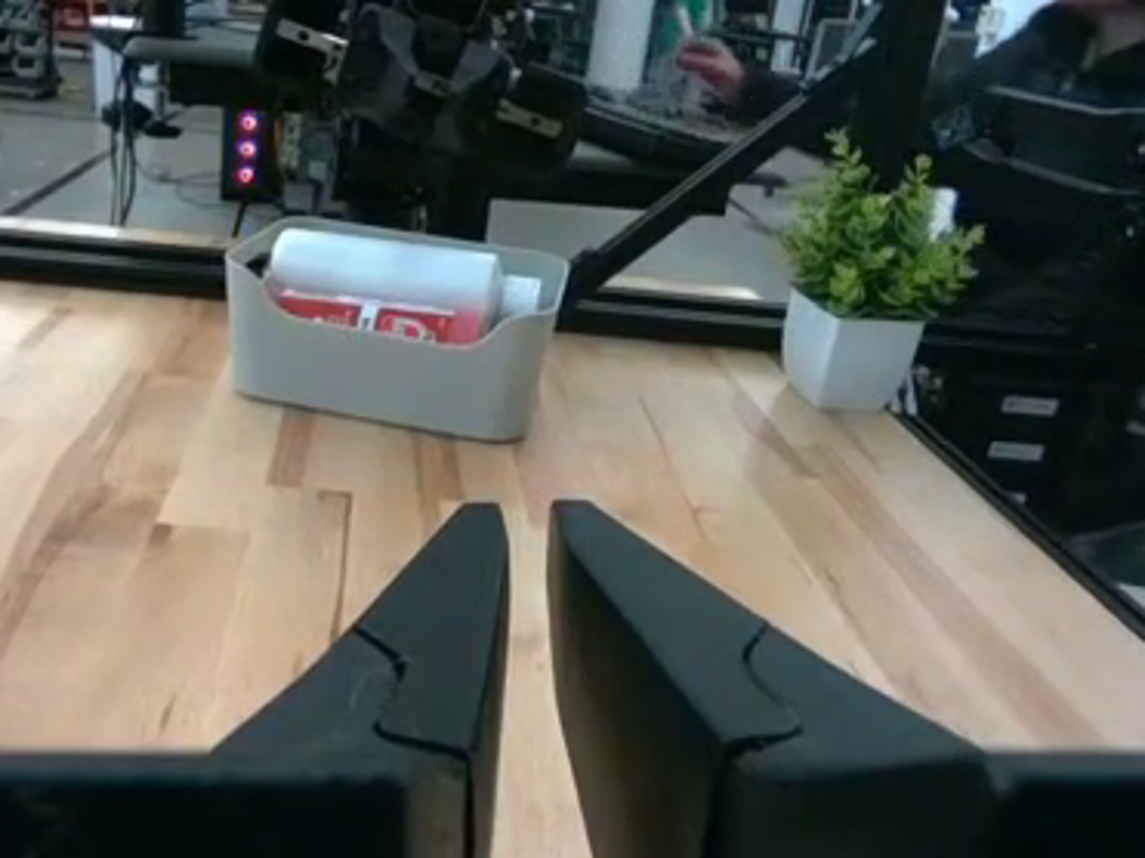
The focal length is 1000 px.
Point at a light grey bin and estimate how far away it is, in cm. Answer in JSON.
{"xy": [439, 387], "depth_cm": 56.7}
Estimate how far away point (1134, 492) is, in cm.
87.3
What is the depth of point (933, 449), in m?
0.63
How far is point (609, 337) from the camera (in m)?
0.77
